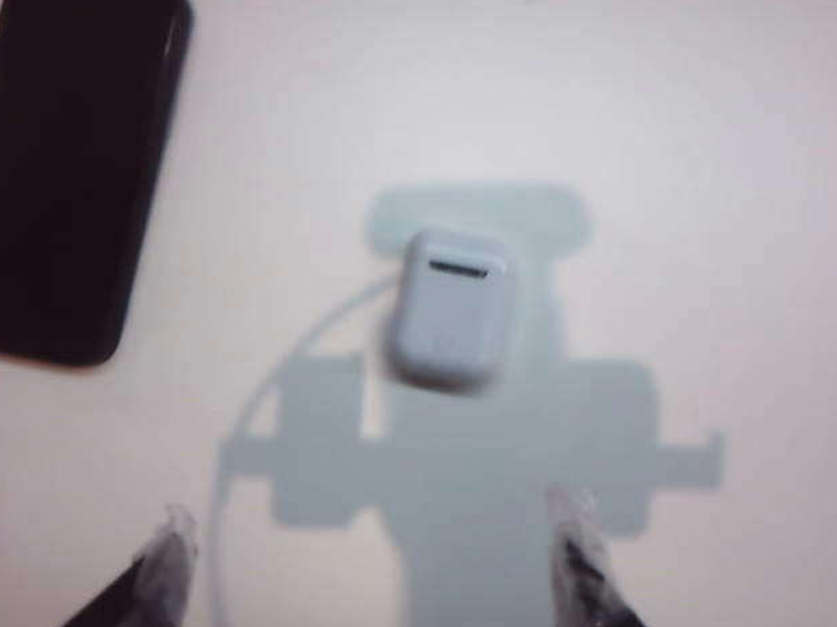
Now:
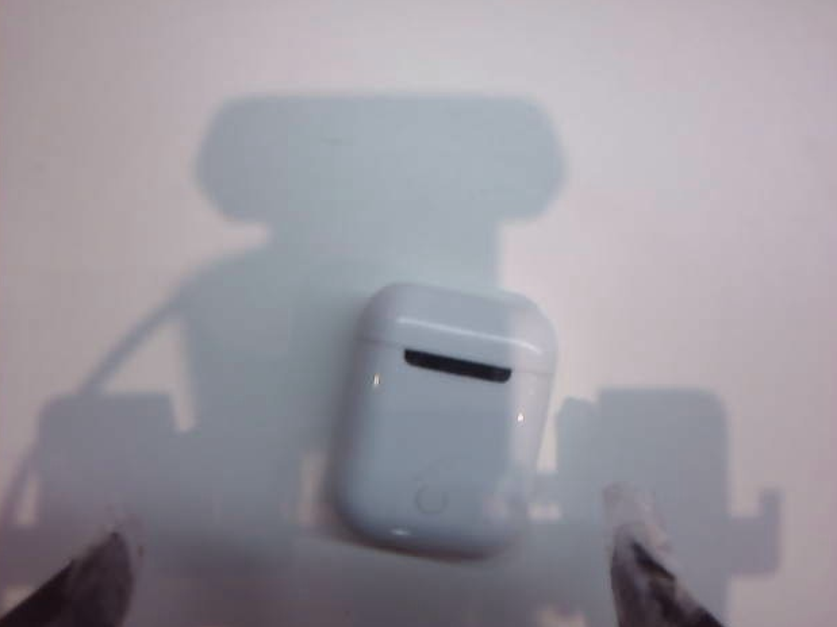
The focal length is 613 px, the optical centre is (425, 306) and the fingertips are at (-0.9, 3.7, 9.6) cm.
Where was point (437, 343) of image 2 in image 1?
[446, 257]
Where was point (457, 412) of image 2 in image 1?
[457, 295]
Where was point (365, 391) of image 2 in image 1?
[409, 285]
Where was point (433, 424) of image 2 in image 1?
[444, 302]
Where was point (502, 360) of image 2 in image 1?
[482, 266]
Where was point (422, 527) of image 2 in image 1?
[438, 360]
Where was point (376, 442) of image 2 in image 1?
[414, 312]
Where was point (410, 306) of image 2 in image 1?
[433, 239]
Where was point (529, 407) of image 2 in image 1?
[497, 293]
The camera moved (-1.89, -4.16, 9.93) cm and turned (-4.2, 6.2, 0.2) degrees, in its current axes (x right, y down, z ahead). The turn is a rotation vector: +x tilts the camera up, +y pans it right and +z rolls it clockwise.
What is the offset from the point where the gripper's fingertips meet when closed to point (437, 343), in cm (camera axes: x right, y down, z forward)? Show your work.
Match in image 1: (446, 257)
Lens distortion: small
Corrected for the turn = (446, 257) rotated by (4.2, -6.2, -0.2) degrees = (379, 211)
Parallax in y = 211 - 343 = -132 px
Pixels from centre = 211 - 306 = -95 px
Depth = (focal length * move down - pixels from centre * move ahead) / parallax = (613 * (-4.16) - (-95) * 9.93) / (-132) = (-2550.08 - (-943.35)) / (-132) = -1606.73 / (-132) = 12.2 cm
Right of the camera = (x - centre x) * depth / focal length = (437 - 425) * 12.2 / 613 = 0.2 cm
Down from the camera = (y - centre y) * depth / focal length = (343 - 306) * 12.2 / 613 = 0.7 cm
Offset = (right, down, depth) - fingertips = (0.2, 0.7, 12.2) - (-0.9, 3.7, 9.6) = (1.1, -3.0, 2.6) cm
Between the fingers? no
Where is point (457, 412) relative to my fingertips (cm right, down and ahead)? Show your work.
Match in image 1: (457, 295)
Lens distortion: small
Corrected for the turn = (457, 295) rotated by (4.2, -6.2, -0.2) degrees = (390, 250)
Parallax in y = 250 - 412 = -162 px
Pixels from centre = 250 - 306 = -56 px
Depth = (focal length * move down - pixels from centre * move ahead) / parallax = (613 * (-4.16) - (-56) * 9.93) / (-162) = (-2550.08 - (-556.08)) / (-162) = -1994 / (-162) = 12.3 cm
Right of the camera = (x - centre x) * depth / focal length = (457 - 425) * 12.3 / 613 = 0.6 cm
Down from the camera = (y - centre y) * depth / focal length = (412 - 306) * 12.3 / 613 = 2.1 cm
Offset = (right, down, depth) - fingertips = (0.6, 2.1, 12.3) - (-0.9, 3.7, 9.6) = (1.5, -1.6, 2.7) cm
Between the fingers? no
